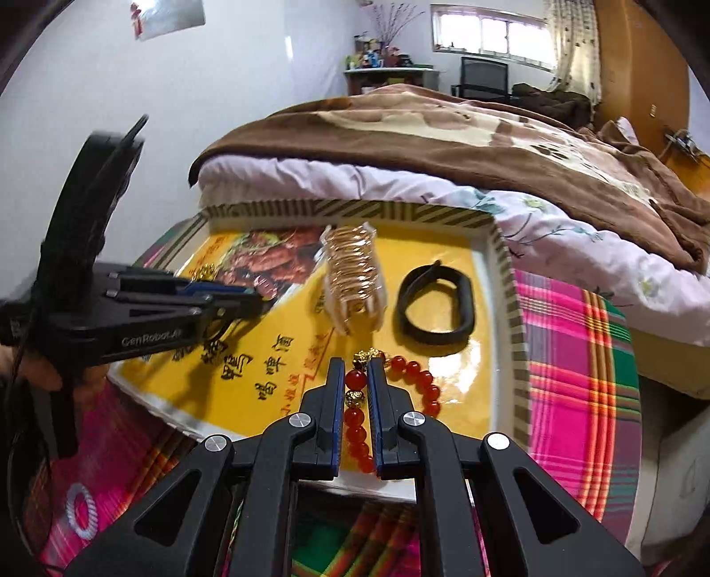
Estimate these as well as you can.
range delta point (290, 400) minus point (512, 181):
-276 millimeters.
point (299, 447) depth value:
68 millimeters.
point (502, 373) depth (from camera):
151 millimeters.
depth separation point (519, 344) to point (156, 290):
22 millimeters.
